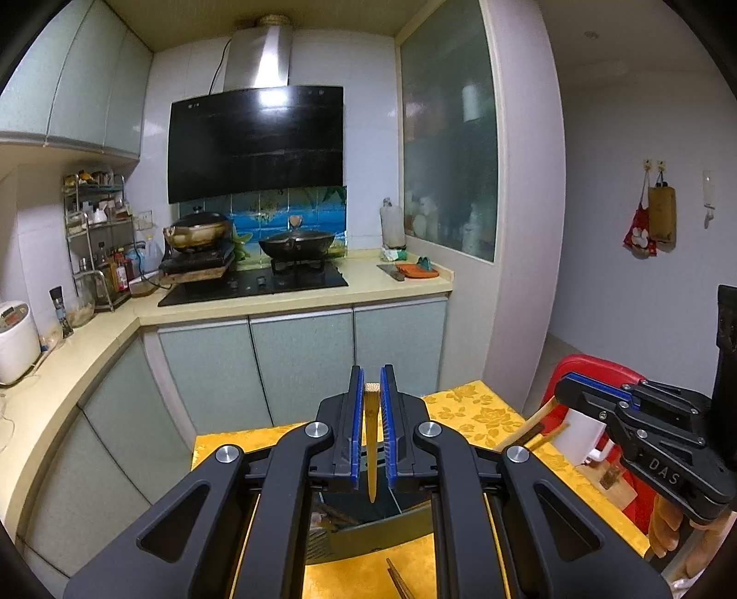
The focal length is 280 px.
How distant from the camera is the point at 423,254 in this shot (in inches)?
50.54

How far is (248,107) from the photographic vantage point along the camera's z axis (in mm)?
974

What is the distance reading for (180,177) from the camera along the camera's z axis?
3.262ft

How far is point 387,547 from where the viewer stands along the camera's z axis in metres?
0.28

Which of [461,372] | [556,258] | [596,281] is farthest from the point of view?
[596,281]

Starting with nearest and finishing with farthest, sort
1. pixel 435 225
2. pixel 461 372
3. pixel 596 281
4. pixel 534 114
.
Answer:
pixel 534 114
pixel 461 372
pixel 435 225
pixel 596 281

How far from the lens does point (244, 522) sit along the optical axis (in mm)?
55

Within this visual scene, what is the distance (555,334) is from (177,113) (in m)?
3.00

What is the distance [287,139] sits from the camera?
109.0 cm

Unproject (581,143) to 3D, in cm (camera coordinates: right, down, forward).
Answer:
(158.6, -120.7, 140.3)

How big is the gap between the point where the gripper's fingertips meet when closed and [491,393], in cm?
58.2

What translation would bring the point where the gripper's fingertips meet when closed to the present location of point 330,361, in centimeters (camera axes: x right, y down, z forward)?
(-14.0, 17.0, 91.3)

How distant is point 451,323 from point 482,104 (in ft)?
2.71

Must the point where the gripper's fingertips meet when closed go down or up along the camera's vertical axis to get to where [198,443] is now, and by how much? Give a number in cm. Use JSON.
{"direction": "down", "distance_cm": 23.9}

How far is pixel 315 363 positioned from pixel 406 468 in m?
1.00

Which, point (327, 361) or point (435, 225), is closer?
point (327, 361)

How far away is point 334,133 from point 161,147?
0.91 m

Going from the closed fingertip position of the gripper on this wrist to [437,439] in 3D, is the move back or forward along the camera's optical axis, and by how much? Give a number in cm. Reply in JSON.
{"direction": "back", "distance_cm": 5.7}

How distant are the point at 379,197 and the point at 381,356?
842mm

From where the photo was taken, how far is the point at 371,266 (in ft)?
4.34

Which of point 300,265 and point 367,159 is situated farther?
point 367,159

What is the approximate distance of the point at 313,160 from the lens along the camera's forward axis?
3.824 ft

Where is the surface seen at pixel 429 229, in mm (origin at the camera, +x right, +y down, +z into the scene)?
(278, -342, 1223)

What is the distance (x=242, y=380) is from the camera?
3.181 feet

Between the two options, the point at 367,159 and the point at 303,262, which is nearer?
the point at 303,262

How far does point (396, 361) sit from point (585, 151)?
2033mm

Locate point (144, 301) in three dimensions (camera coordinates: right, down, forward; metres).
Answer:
(-0.919, -0.019, 0.903)
